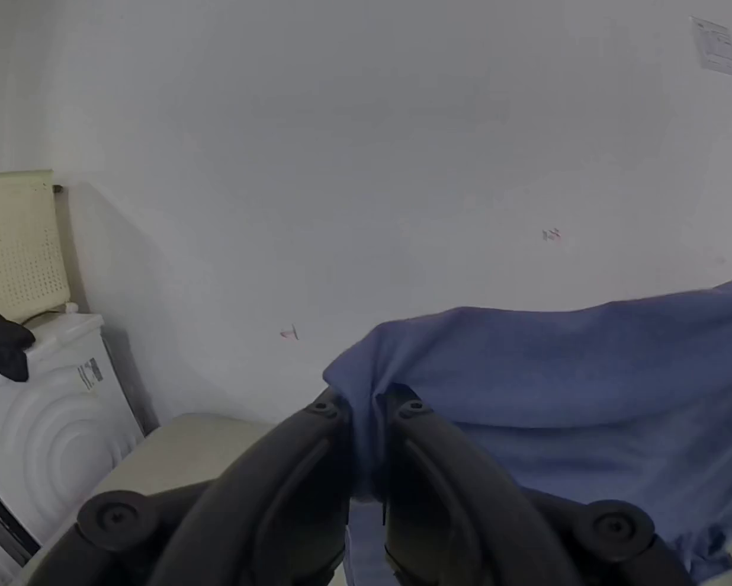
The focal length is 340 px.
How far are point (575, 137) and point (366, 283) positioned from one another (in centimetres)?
58.9

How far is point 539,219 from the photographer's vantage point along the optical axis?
26.23 inches

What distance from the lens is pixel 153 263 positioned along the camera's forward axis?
854 millimetres

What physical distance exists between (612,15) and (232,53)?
3.161ft

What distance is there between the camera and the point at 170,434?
813 millimetres

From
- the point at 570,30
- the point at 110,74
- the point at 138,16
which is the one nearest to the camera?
the point at 570,30

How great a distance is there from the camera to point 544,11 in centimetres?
50.4

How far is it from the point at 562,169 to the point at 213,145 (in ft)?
2.716

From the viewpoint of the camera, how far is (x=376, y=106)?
64.2 centimetres

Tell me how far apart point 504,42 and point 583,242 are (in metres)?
0.491

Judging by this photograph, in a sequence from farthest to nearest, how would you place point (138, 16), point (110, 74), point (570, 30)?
point (110, 74)
point (138, 16)
point (570, 30)

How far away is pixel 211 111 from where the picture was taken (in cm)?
69.1

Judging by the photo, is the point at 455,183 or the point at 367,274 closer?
the point at 455,183

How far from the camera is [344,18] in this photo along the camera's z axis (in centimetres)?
58.1

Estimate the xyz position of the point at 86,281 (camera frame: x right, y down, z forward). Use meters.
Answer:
(-0.994, -0.005, 0.929)

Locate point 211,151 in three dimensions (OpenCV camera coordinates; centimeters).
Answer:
(-38.8, -33.9, 72.5)

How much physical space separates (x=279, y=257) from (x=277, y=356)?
273mm

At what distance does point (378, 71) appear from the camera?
615 millimetres

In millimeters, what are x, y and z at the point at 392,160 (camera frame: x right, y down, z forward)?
(57, -280, 675)

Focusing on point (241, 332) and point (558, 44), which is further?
point (241, 332)

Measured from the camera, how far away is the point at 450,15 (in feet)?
1.795

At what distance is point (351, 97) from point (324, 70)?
0.092 meters

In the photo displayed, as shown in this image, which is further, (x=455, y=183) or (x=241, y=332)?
(x=241, y=332)
